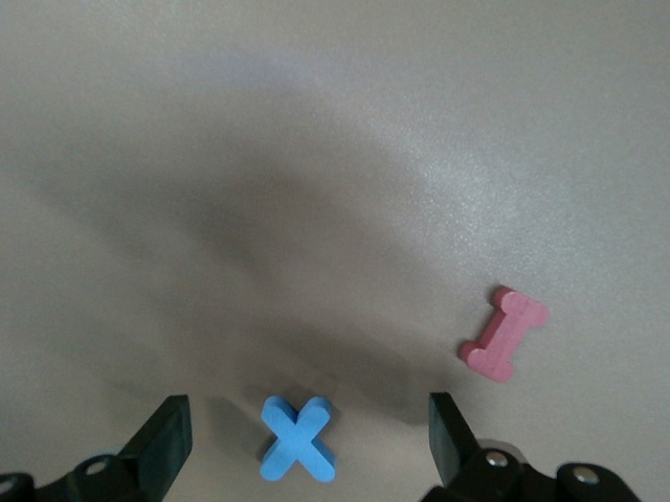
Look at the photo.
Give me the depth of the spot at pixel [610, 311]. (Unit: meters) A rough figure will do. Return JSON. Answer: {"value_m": 0.15}
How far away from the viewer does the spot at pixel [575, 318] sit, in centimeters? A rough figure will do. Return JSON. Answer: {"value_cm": 15}
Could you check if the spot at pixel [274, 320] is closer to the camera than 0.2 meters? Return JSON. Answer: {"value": true}
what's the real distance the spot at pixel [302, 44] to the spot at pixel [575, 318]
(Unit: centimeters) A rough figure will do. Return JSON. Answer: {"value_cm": 14}
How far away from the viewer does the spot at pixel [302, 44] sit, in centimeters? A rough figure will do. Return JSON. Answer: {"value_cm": 14}
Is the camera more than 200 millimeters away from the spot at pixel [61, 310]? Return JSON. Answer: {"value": false}
